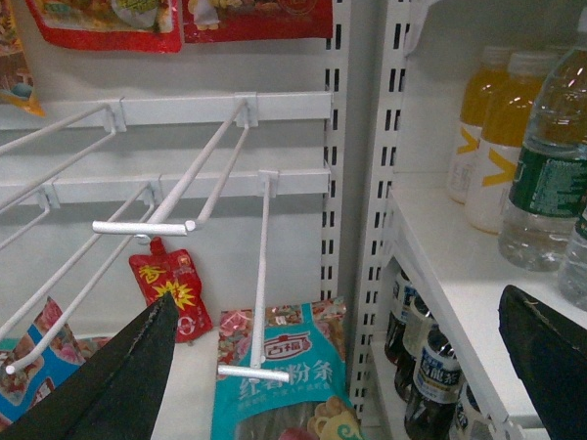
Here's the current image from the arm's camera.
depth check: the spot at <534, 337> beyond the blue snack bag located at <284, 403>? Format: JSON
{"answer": false}
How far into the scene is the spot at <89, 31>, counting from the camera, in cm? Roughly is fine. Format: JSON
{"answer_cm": 39}
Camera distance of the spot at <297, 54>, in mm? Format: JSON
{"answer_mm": 454}
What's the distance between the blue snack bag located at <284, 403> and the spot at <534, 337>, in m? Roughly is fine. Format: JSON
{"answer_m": 0.44}
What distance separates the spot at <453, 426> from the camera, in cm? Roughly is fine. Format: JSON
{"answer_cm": 43}
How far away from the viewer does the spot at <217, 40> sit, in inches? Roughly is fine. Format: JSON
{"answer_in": 16}
